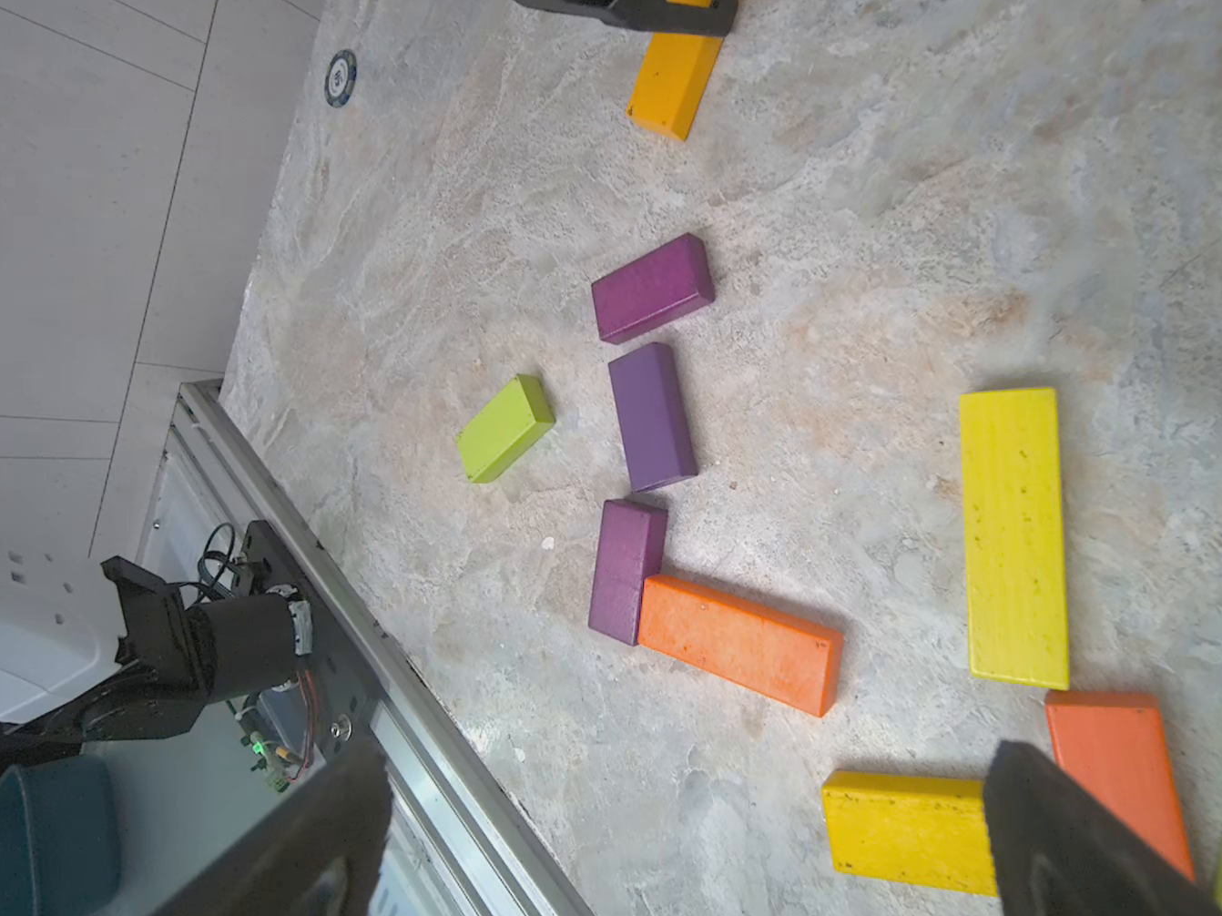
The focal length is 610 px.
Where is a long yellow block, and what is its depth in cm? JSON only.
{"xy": [904, 823], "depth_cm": 21.9}
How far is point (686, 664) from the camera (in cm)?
28.9
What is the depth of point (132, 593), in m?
0.391
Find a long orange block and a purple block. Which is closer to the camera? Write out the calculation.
Long orange block: at (764, 648), depth ≈ 25.1 cm
Purple block: at (655, 288), depth ≈ 29.3 cm
Comparison: 25.1 < 29.3
Answer: long orange block
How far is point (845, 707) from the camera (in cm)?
24.7
